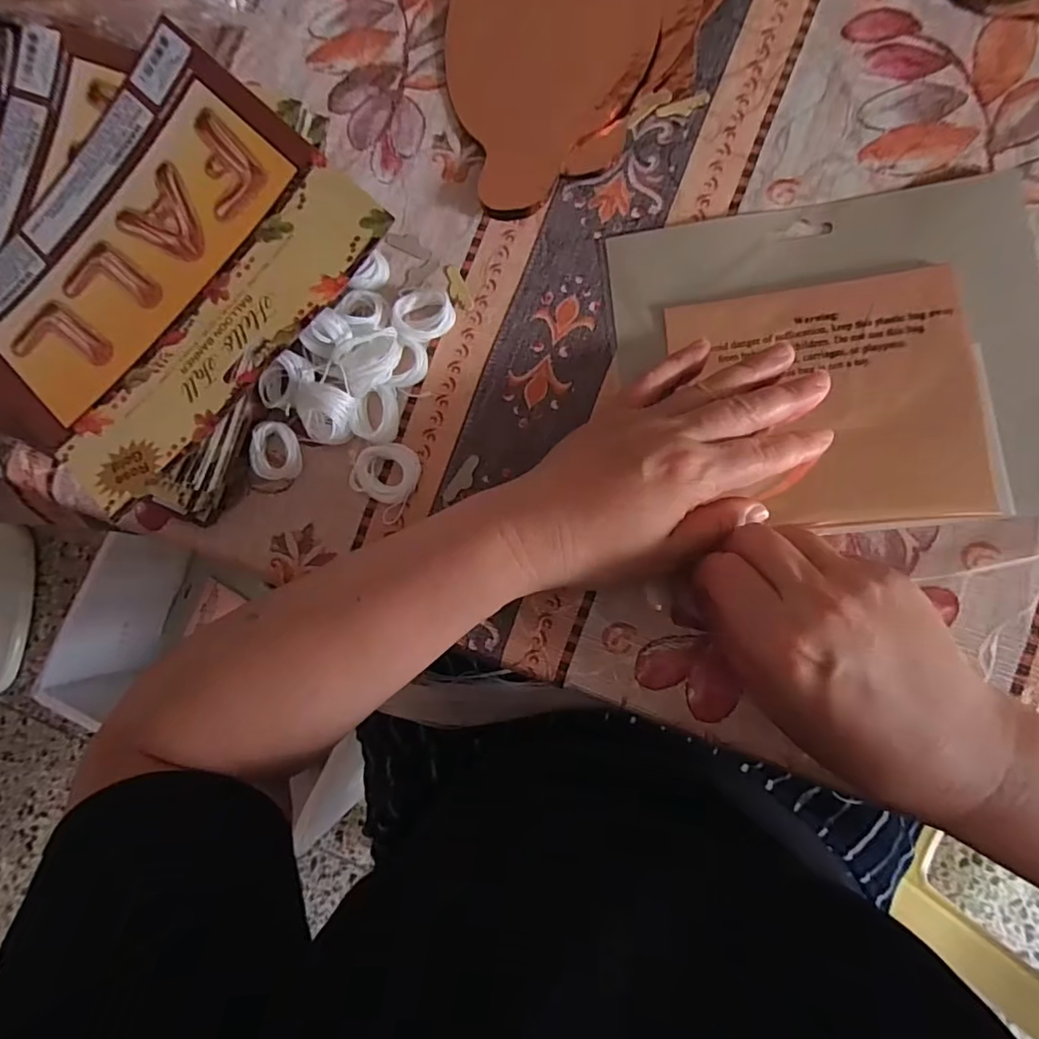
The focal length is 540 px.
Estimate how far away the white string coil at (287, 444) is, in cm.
29.2
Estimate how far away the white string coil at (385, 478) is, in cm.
28.5
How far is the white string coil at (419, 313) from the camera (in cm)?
28.8
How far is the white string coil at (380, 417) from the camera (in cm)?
28.4
